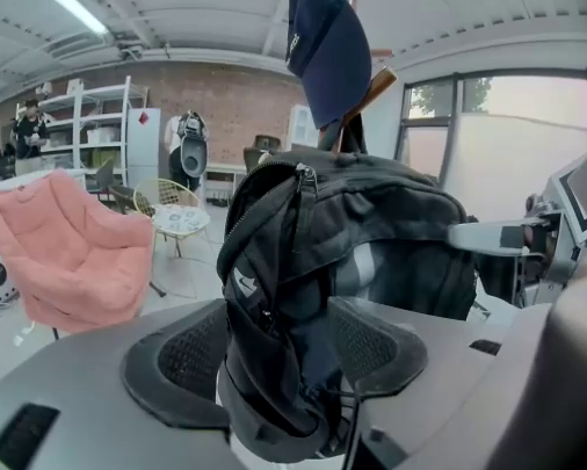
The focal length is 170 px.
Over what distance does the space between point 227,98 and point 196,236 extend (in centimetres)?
239.9

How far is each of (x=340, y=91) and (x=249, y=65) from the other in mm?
3336

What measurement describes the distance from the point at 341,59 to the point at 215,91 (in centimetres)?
333.3

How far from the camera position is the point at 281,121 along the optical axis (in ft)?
9.089

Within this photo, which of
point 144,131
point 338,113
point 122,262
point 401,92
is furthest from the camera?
point 401,92

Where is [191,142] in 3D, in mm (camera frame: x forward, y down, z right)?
(1511, -975, -1069)

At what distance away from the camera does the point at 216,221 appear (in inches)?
90.52

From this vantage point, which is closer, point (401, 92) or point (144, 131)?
point (144, 131)

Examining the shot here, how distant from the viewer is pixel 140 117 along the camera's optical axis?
157.4 cm

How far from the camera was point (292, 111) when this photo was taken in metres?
2.663

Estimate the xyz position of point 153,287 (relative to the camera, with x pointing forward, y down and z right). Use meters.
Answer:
(0.957, 0.379, -0.923)

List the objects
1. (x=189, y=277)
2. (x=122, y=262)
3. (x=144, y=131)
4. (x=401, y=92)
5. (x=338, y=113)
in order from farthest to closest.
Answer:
(x=401, y=92), (x=144, y=131), (x=189, y=277), (x=122, y=262), (x=338, y=113)

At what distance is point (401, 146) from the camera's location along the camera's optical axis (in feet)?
7.991

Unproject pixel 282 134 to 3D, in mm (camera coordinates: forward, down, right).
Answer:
(2879, -1844, -175)

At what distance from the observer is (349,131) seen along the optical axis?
19.6 cm

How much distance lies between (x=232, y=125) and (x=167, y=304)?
285.2 centimetres

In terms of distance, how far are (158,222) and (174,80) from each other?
112.92 inches

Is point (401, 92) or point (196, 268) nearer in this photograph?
point (196, 268)

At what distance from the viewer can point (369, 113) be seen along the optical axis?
2.693m

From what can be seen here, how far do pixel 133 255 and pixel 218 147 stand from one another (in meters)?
2.593

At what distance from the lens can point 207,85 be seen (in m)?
2.097

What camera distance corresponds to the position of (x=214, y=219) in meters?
2.327
